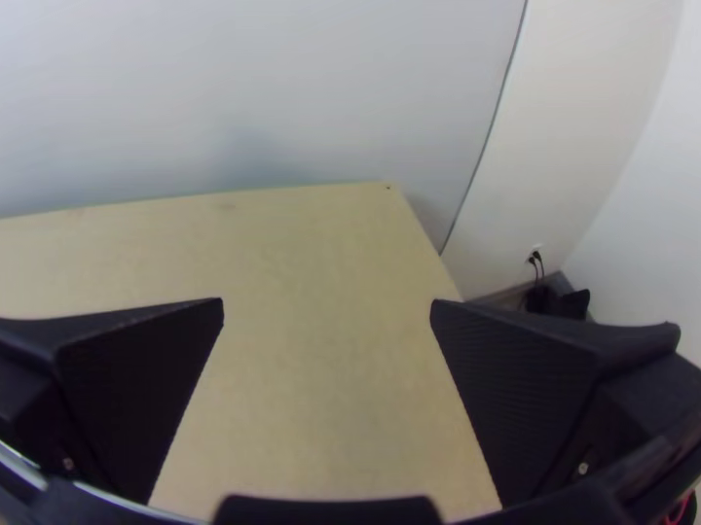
Seen from the camera, which is farther off, pixel (206, 15) or pixel (237, 77)? -> pixel (237, 77)
Ranking pixel (267, 50) and pixel (455, 161) by distance from the camera, which comes out farther? -> pixel (455, 161)
Which has the lower depth value, pixel (354, 278) or pixel (579, 71)? -> pixel (354, 278)
How far does the camera sit from pixel (264, 185)? -> 24.7 inches
Please compute the straight-line distance between pixel (237, 77) and pixel (455, 161). -> 20.6 inches
Tell me the distance between pixel (206, 15) and pixel (579, 71). -> 34.4 inches
